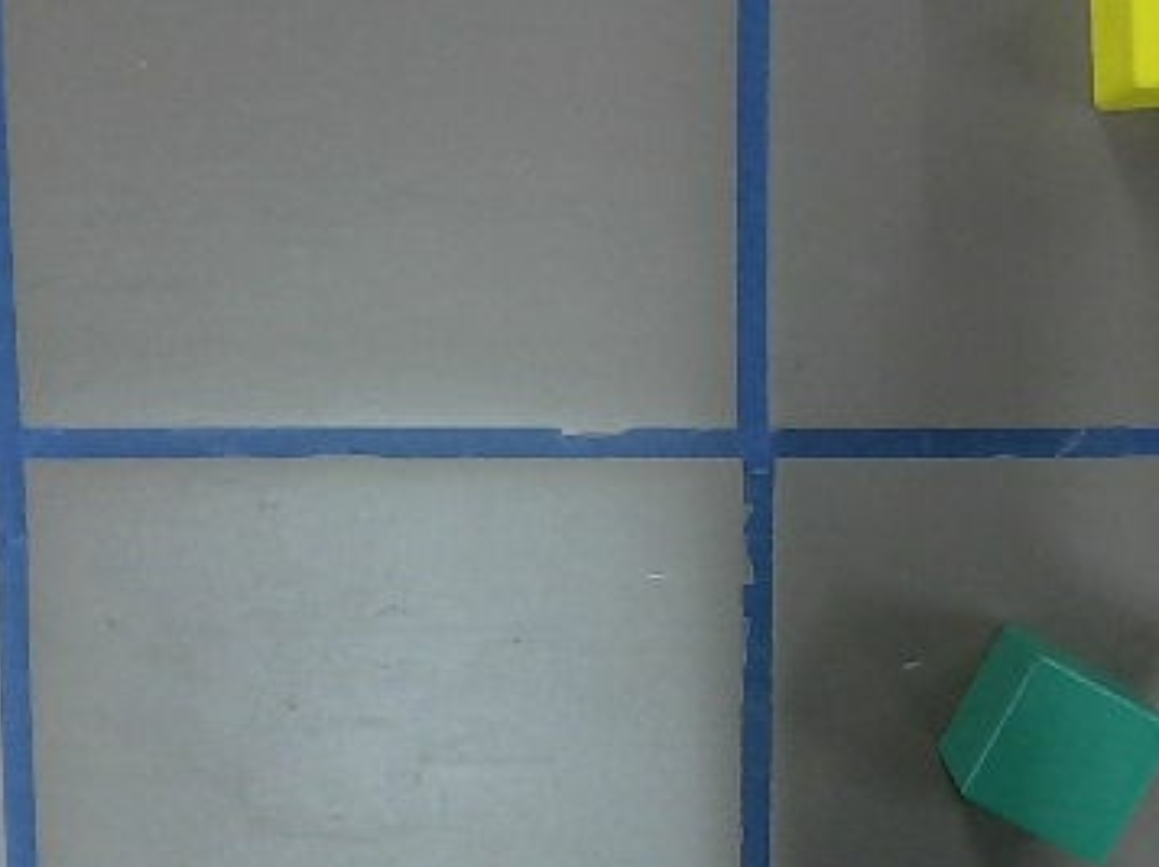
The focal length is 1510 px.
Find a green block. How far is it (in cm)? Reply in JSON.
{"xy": [1050, 745], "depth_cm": 45.0}
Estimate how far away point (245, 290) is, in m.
0.48
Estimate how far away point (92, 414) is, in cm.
48.1
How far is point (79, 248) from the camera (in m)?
0.48
